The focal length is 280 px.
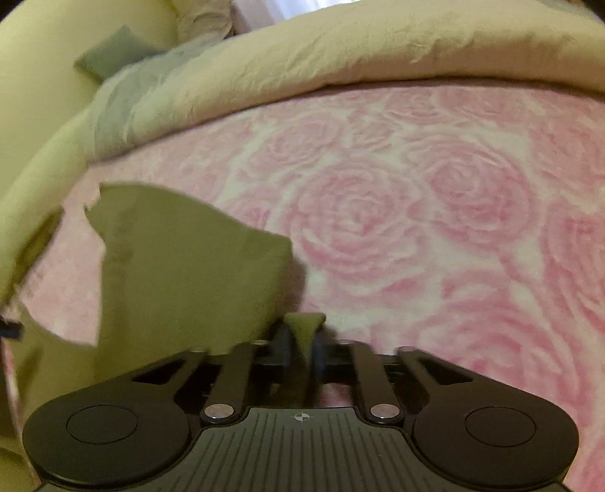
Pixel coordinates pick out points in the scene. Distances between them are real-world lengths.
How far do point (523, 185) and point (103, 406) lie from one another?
10.61 inches

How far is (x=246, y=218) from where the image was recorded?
260 mm

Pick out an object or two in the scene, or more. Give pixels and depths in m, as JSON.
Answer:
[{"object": "cream quilt", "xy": [340, 49], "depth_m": 0.329}]

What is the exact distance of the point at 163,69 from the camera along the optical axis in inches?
30.39

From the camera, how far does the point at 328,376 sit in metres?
0.09

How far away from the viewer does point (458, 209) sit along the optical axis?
0.584 ft

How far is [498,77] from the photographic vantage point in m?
0.26

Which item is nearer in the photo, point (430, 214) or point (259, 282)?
point (259, 282)

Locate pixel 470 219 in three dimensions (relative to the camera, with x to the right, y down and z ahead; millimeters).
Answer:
(116, -30, 169)

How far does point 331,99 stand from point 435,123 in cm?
17.3

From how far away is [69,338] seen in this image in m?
0.28

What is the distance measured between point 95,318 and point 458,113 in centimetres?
48.8

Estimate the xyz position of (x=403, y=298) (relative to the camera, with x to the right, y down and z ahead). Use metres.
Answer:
(0.059, 0.021, 0.157)

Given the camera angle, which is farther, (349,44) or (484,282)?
(349,44)

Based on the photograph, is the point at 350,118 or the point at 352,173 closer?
the point at 352,173

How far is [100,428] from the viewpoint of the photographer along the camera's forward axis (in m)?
0.04

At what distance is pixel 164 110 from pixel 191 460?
2.365 ft

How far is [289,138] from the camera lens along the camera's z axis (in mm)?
332
